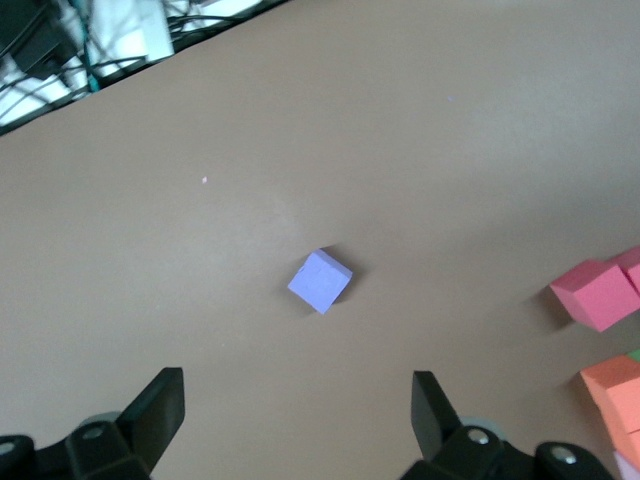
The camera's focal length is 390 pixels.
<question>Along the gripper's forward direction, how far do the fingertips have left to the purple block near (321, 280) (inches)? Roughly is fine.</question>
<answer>13in along the approach axis.</answer>
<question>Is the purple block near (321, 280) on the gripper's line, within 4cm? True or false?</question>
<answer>true</answer>
